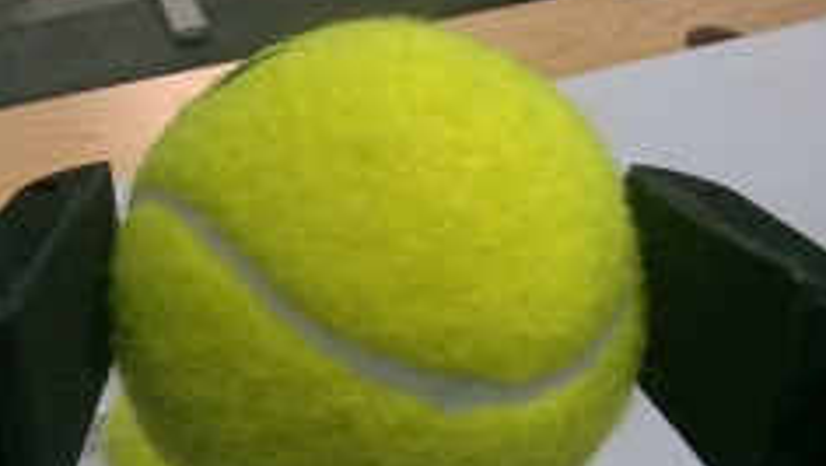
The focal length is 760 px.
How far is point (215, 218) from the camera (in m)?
0.09
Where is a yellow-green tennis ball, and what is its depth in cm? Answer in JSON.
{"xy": [376, 278], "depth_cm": 8.1}
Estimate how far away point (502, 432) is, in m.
0.09
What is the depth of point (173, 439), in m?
0.10
